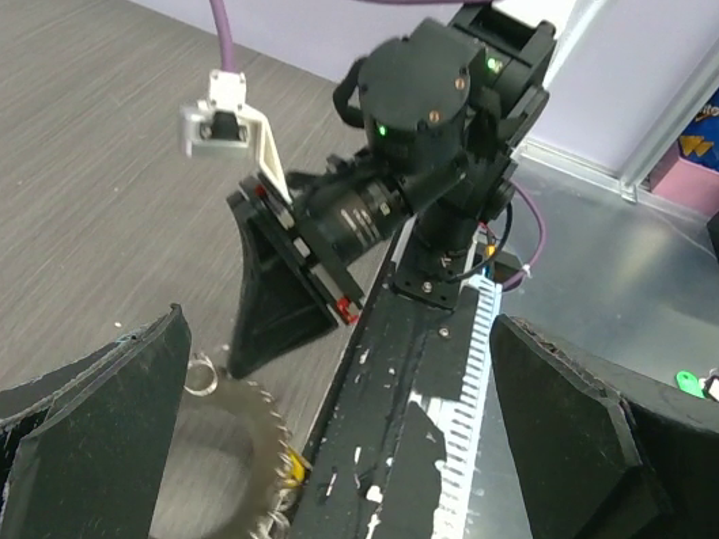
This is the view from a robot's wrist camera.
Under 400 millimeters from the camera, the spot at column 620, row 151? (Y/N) N.
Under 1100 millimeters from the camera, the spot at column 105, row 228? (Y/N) Y.
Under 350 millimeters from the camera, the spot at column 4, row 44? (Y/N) N.
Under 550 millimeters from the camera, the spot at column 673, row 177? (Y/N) N.
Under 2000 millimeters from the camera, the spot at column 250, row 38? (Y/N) Y.
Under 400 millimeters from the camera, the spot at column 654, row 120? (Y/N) N.
